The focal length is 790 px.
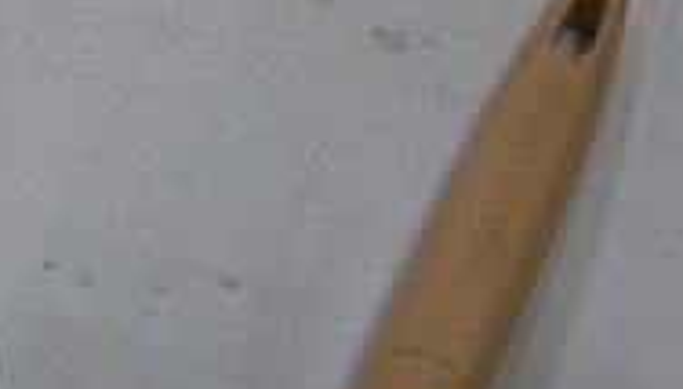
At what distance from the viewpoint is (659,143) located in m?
0.184

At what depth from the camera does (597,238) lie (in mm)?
171

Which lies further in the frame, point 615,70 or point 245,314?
point 615,70

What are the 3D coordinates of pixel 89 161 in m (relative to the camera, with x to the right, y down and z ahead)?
(-0.057, -0.007, 0.177)

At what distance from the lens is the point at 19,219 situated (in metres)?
0.169

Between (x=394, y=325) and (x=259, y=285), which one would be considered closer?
(x=394, y=325)

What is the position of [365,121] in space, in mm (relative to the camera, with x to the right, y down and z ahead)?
(5, -16, 185)

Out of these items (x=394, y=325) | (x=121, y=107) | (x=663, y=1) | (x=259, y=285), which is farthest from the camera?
(x=663, y=1)

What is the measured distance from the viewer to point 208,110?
185mm

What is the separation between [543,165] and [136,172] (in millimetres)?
87

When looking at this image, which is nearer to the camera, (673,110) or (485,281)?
(485,281)

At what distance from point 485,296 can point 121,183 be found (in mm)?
84

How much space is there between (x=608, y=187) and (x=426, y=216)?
4.1cm

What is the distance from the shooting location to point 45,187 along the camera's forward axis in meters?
0.174

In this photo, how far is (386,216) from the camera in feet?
0.566

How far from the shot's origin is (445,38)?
19.8cm

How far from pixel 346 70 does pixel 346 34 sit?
0.036 ft

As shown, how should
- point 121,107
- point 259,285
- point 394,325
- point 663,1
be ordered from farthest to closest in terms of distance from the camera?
point 663,1 > point 121,107 > point 259,285 > point 394,325

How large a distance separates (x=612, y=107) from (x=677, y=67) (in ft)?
0.068

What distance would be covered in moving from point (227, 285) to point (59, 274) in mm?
36

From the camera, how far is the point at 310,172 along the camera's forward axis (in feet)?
0.582

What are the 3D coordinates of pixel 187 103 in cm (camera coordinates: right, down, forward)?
(-3.6, -2.1, 18.6)

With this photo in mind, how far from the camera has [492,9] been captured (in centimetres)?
20.3
